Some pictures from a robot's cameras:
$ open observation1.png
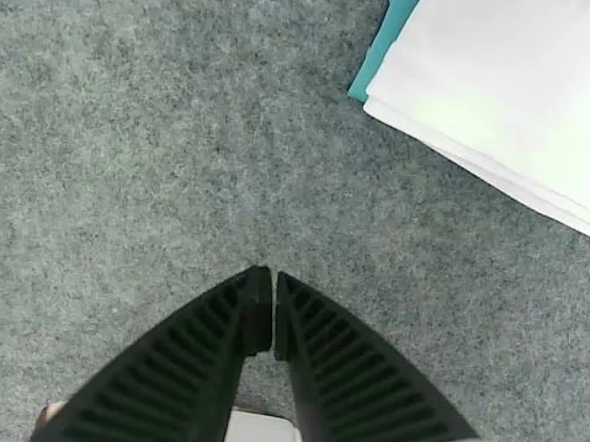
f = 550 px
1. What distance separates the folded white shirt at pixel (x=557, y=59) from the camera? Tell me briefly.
Depth: 18.0 cm.
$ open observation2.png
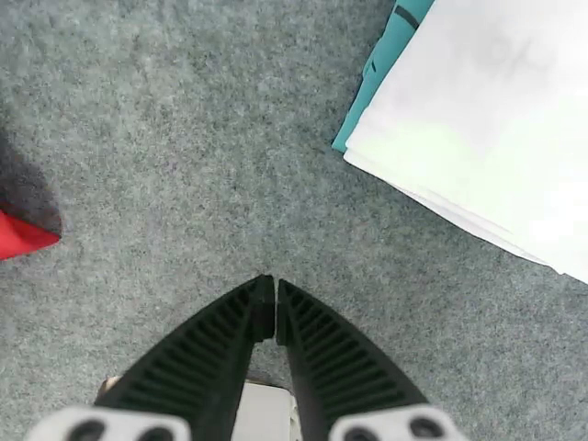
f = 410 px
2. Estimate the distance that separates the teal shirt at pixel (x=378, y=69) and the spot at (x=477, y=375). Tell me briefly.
Roughly 18.8 cm in a straight line.
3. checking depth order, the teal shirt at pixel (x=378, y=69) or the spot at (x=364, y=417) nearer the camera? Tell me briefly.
Looks like the spot at (x=364, y=417).
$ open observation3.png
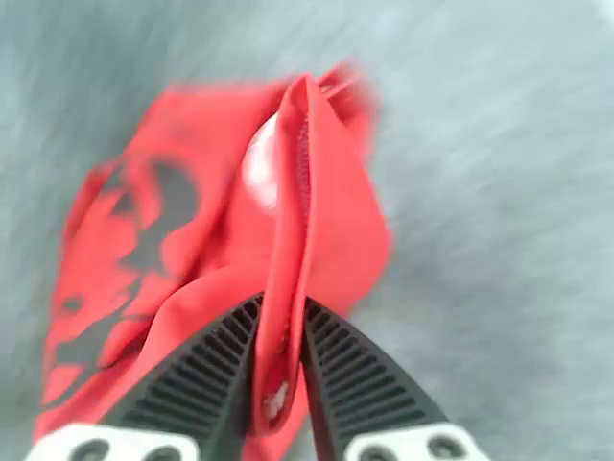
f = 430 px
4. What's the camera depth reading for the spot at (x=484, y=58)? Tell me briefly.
Looks like 28.5 cm.
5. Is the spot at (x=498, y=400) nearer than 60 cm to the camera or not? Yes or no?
Yes.
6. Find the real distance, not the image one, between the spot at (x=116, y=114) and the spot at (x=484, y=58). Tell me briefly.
About 23.2 cm, straight-line.
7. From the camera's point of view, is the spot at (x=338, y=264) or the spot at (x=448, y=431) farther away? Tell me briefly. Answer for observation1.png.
The spot at (x=338, y=264) is further.
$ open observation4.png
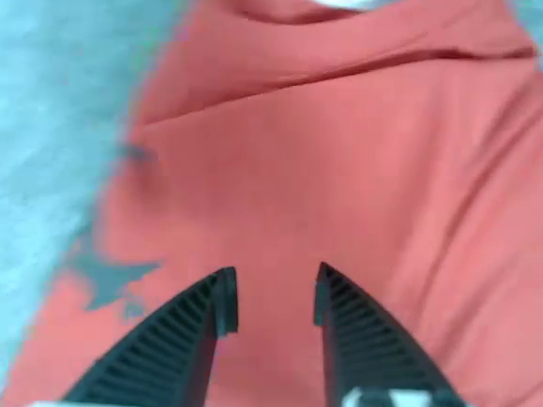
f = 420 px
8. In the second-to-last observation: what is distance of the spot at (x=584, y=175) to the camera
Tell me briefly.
The camera is 29.5 cm from the spot at (x=584, y=175).
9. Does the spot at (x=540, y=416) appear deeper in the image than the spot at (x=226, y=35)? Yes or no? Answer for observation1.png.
Yes.
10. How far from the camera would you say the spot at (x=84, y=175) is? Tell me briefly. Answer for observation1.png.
Its depth is about 23.0 cm.
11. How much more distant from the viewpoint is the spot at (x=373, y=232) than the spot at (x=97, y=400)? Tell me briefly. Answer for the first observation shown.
The gap is 14.2 cm.
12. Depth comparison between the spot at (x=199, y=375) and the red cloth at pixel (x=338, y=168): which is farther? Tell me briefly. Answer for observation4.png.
I think the red cloth at pixel (x=338, y=168).
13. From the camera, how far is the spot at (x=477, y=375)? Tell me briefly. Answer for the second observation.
Maybe 25.2 cm.
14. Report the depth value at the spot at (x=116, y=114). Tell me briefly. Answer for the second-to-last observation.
Somewhere near 25.1 cm.
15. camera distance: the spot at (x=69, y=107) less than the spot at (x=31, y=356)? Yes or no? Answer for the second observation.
Yes.
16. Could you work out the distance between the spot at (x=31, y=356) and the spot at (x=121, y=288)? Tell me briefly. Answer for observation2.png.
The distance is about 7.9 cm.
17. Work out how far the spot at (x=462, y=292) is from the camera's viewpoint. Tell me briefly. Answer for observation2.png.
About 23.7 cm from the camera.
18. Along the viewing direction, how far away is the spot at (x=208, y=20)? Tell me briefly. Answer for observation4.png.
Around 14.5 cm.
